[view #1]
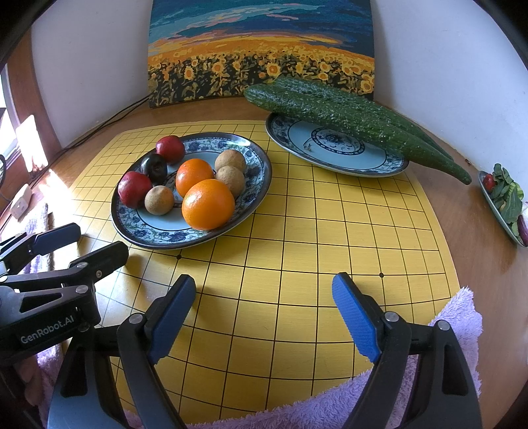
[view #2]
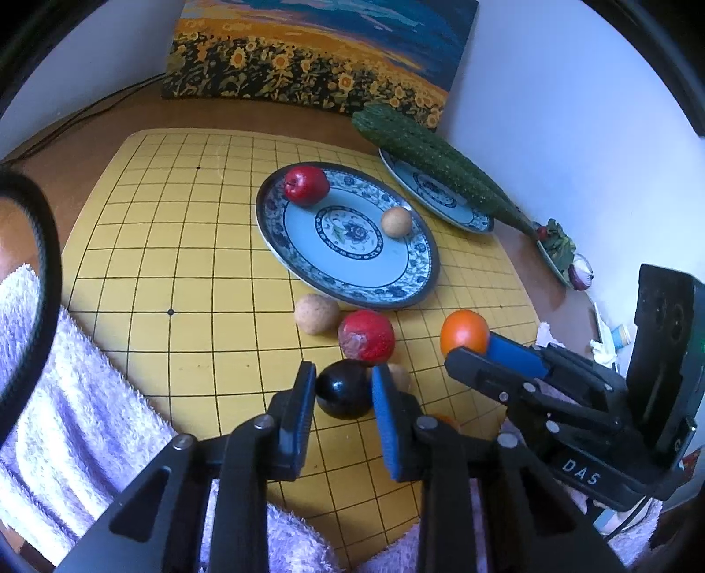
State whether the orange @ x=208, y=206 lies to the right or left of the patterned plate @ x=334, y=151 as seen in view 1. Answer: Left
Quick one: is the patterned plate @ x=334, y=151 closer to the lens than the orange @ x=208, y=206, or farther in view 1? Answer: Farther
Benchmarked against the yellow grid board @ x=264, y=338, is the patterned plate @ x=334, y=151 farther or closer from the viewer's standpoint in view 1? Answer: Farther
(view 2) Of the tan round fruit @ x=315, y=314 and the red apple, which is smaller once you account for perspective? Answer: The tan round fruit
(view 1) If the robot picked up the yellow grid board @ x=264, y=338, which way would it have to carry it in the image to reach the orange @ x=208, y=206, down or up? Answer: Up
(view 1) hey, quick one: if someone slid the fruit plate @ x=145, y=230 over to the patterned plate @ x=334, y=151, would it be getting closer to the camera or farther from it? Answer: Farther
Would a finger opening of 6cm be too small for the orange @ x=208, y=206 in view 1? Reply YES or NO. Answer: NO
